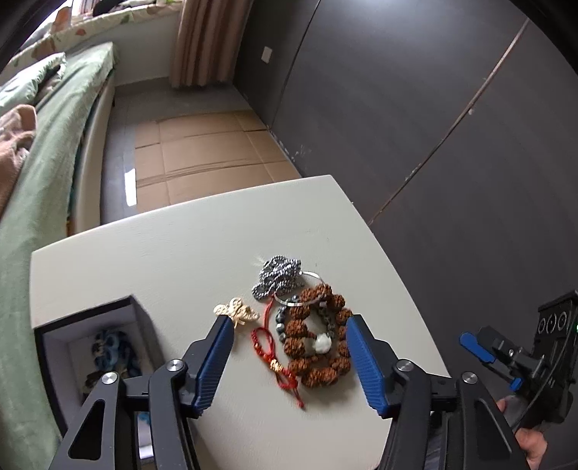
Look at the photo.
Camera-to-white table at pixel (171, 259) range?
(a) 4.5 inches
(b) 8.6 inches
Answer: b
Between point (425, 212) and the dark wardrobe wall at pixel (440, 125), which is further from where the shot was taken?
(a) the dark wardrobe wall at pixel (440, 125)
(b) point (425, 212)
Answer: b
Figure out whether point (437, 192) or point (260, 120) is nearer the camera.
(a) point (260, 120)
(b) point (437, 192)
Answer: b
